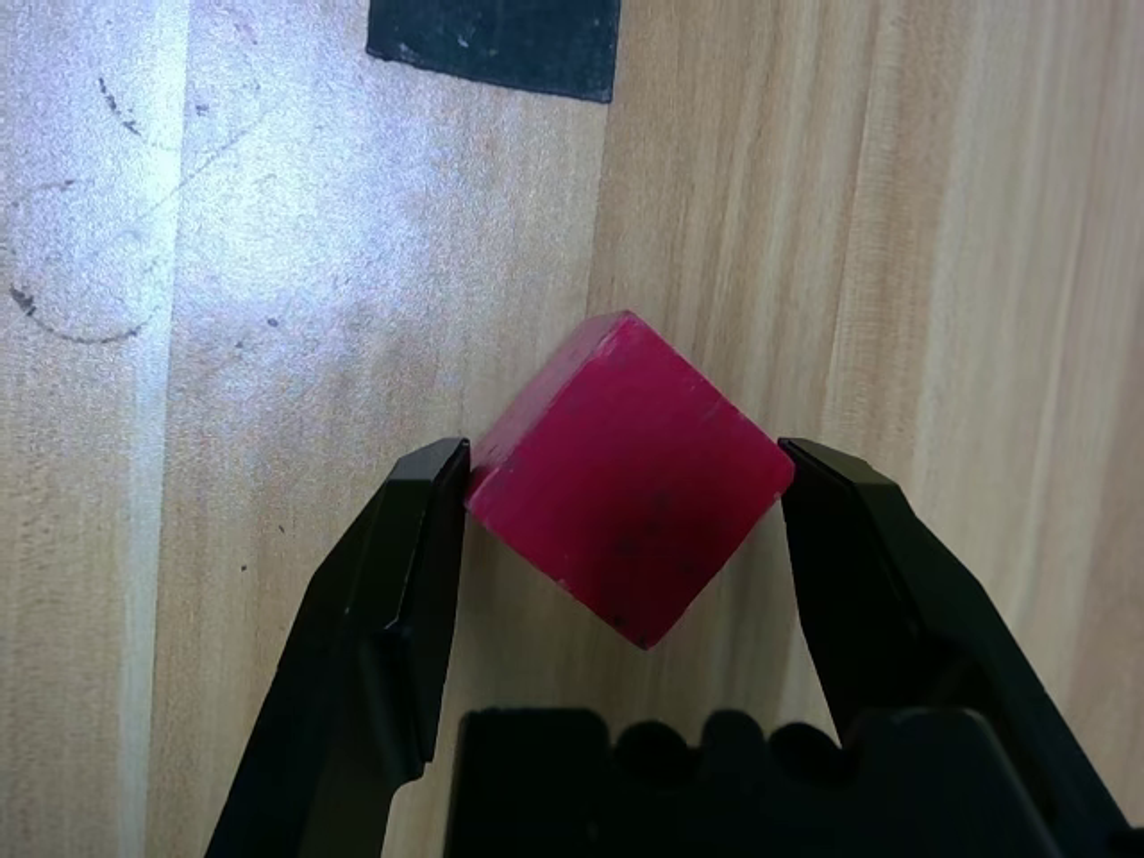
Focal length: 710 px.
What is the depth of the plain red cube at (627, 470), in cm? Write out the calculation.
Real span ~ 4.0 cm
Endpoints: (543, 572), (705, 378)
Span in pixels = sqrt((705 - 543)**2 + (572 - 378)**2) = 253 px
Depth = focal length * real span / span in pixels = 710 * 4.0 / 253 = 11.2 cm
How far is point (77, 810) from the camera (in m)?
0.13
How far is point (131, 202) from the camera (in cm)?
12.9
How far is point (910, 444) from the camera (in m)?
0.16
